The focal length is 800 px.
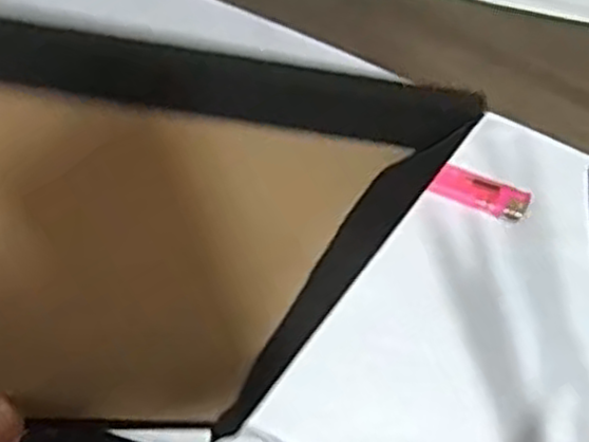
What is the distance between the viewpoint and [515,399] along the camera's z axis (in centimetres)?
45.8

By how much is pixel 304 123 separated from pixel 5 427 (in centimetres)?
22.0

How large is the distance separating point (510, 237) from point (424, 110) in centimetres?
30.4

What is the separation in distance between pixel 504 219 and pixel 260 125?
32.5 centimetres

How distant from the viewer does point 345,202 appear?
0.242m

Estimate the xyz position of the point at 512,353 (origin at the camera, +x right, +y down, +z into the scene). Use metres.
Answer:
(0.130, 0.080, 0.470)

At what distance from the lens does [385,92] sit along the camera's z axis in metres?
0.209

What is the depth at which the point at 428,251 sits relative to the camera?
0.488 m

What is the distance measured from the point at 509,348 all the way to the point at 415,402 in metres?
0.066

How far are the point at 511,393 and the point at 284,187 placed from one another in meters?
0.284

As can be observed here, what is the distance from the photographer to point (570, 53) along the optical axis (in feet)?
1.876

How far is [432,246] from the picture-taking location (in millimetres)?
490

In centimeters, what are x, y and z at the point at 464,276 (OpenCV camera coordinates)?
(10.5, 3.5, 48.7)

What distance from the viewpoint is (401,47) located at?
0.556 meters

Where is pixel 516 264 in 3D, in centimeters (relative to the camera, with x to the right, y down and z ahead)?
(13.8, 2.8, 49.2)

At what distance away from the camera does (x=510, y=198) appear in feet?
1.647

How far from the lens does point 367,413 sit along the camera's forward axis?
45.7 centimetres
